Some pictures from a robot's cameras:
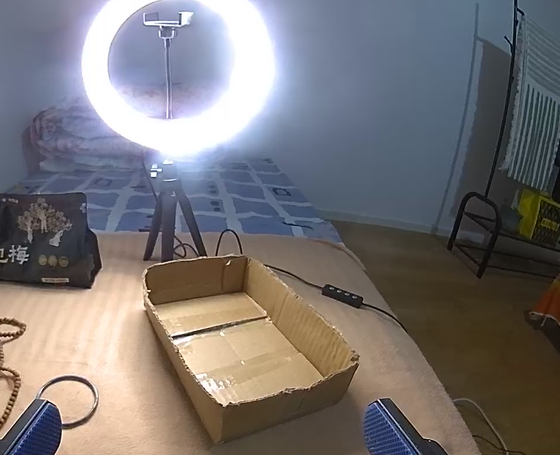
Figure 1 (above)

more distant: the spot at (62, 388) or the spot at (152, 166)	The spot at (152, 166)
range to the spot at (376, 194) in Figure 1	80 in
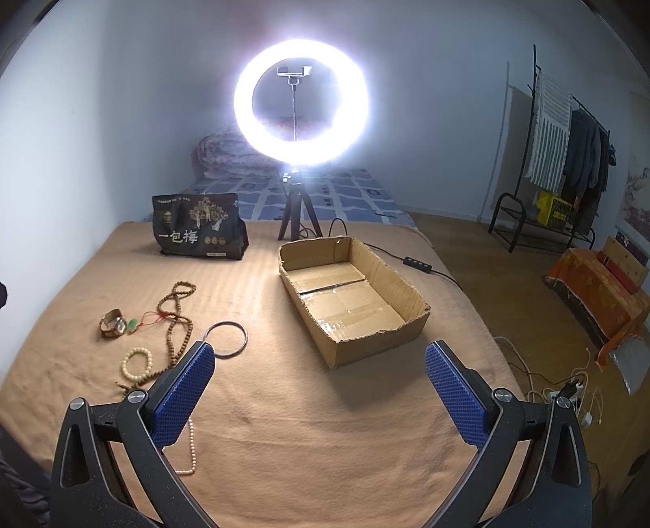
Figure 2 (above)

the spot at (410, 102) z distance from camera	55 in
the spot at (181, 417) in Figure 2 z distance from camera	3 in
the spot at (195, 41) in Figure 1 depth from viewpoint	17 in
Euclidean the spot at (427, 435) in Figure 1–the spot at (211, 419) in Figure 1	10 in
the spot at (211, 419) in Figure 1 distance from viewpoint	11 in
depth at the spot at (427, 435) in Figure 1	13 in
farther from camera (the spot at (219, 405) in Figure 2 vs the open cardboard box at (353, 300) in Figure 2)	The open cardboard box at (353, 300) in Figure 2
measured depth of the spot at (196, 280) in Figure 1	20 in
